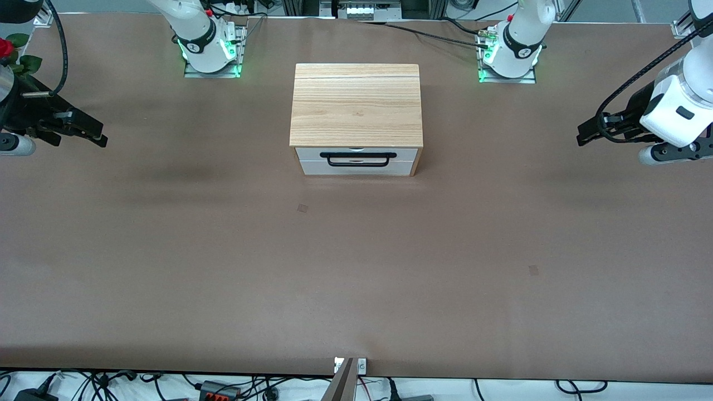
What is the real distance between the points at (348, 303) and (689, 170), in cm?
114.9
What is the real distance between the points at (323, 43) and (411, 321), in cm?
98.0
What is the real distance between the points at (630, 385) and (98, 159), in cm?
168.5
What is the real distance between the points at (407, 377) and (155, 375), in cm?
66.8
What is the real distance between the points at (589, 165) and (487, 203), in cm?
36.1
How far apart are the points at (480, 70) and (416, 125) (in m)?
0.49
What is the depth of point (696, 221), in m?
1.09
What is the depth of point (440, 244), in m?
1.07
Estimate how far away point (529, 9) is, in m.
1.01
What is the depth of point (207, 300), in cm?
102.1
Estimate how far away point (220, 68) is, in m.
1.27
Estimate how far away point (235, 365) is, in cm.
96.7
